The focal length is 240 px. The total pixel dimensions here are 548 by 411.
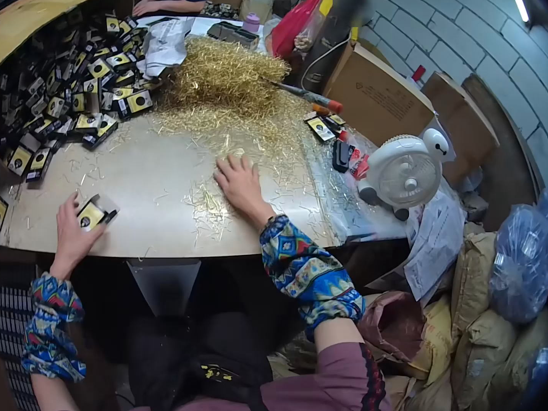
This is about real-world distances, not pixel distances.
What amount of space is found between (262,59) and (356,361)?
69.1 cm

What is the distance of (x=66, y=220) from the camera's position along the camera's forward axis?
28.9 cm

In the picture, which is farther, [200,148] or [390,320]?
[390,320]

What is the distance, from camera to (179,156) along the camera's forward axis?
506 mm

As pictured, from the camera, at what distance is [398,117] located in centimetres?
69.8

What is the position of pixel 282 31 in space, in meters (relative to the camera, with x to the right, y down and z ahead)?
(0.054, -0.558, 0.607)

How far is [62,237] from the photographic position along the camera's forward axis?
0.27m

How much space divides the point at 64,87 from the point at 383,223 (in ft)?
3.11

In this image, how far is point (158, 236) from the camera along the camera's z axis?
412mm

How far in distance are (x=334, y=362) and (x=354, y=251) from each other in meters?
0.82

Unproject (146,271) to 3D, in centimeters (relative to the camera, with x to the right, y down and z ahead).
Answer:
(-24.2, 13.1, 39.6)

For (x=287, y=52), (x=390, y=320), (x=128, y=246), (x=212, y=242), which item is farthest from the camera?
(x=390, y=320)

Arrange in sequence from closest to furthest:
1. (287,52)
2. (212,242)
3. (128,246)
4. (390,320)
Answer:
(128,246), (212,242), (287,52), (390,320)

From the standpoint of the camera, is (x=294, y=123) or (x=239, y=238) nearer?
(x=239, y=238)

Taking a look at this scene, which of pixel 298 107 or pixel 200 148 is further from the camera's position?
pixel 298 107

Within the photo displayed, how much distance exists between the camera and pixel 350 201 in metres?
0.64

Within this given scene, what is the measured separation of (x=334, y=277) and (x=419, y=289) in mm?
599

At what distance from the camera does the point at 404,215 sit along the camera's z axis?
671 millimetres

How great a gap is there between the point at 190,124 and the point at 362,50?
599 millimetres

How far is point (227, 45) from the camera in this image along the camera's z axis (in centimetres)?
56.2

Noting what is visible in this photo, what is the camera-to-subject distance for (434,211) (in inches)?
30.01

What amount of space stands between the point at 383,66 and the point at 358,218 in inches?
20.01

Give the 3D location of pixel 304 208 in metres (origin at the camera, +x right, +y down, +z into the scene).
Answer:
(0.074, 0.008, 0.565)
